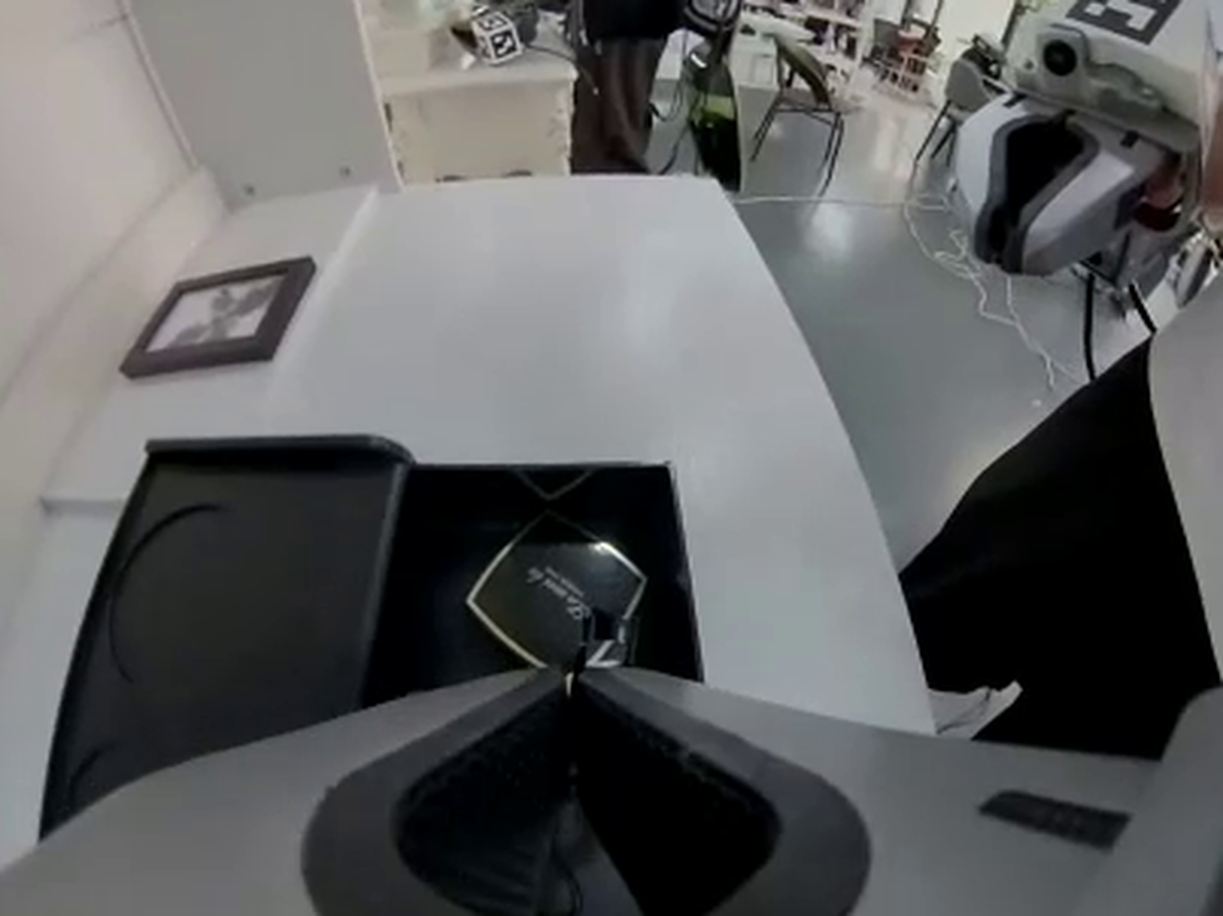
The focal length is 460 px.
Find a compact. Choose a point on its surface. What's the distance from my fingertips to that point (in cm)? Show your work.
Where the fingertips would meet: pixel (603, 654), depth ~ 11.0 cm
Compact: pixel (556, 596), depth ~ 19.8 cm
Ahead = object depth - fingertip depth = 19.8 - 11.0 = 8.8 cm
Right of the fingertips ~ -1.5 cm
Down from the fingertips ~ 1.5 cm
Total distance = sqrt(ahead**2 + right**2 + down**2) = sqrt(8.8**2 + (-1.5)**2 + 1.5**2) = 9.1 cm
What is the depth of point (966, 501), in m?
0.526
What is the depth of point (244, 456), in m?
0.181
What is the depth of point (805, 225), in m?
1.926
